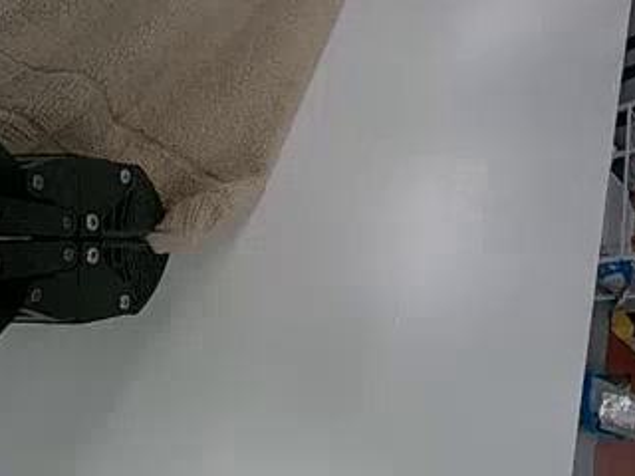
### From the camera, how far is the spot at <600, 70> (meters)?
0.522 meters

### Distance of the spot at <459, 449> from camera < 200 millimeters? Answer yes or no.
No

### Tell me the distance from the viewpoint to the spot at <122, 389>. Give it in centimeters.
18.9 centimeters

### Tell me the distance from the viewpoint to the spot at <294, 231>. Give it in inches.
9.9 inches

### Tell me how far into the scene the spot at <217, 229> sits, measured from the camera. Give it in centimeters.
22.6 centimeters

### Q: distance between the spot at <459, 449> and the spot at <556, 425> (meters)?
0.115 meters

